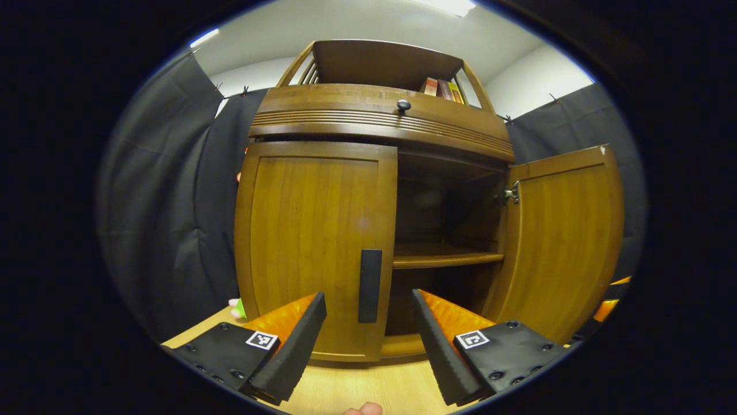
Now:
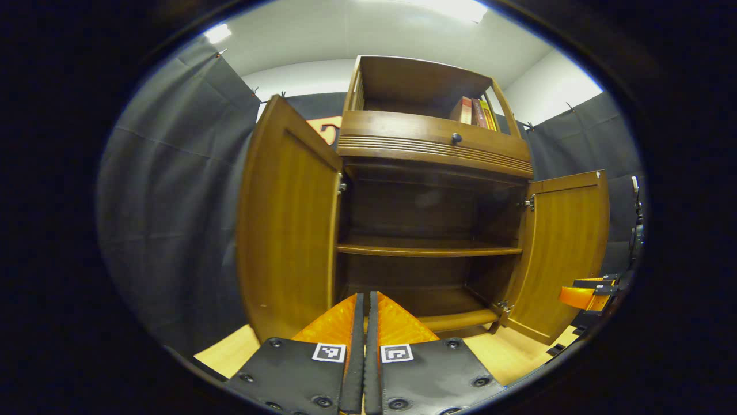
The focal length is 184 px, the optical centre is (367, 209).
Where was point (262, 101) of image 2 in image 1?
[225, 97]
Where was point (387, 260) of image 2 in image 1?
hidden
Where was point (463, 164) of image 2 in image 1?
[414, 138]
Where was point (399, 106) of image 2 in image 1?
hidden
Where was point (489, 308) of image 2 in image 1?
hidden
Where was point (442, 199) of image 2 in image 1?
[402, 194]
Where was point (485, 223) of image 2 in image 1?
[456, 223]
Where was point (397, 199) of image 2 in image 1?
hidden
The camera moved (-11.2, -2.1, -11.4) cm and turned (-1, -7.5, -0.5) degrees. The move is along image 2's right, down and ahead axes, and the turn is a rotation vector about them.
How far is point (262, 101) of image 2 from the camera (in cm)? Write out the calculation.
Same point in image 1: (225, 97)
Lens distortion: too large to triangulate
Depth by eye ≈ 98.8 cm
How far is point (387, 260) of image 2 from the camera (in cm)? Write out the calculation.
Same point in image 1: hidden, so can't triangulate
Depth by eye ≈ 78.4 cm
